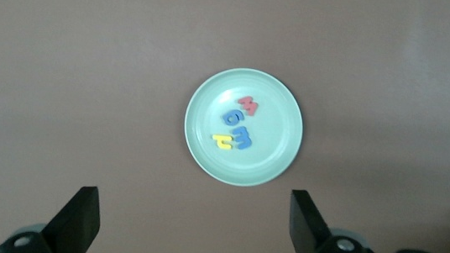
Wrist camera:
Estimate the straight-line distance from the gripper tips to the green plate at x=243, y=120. 414 mm
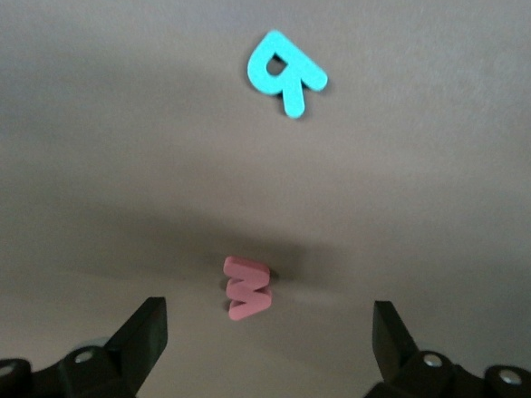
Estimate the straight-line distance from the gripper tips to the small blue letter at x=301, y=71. 114 mm
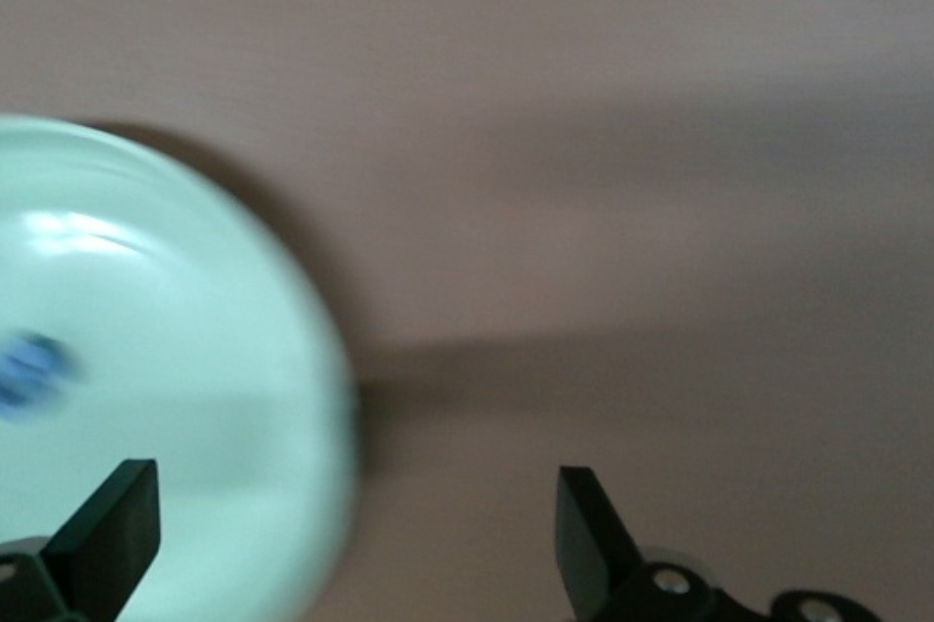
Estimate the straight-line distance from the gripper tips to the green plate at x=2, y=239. 155 mm
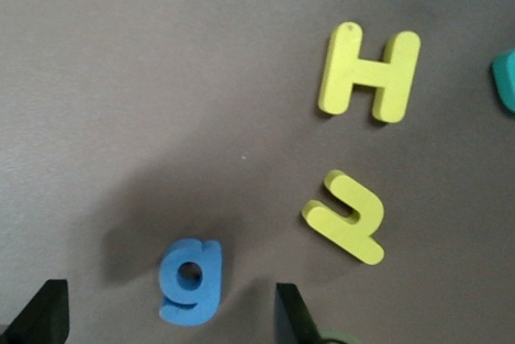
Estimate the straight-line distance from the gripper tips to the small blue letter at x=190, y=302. 8 mm
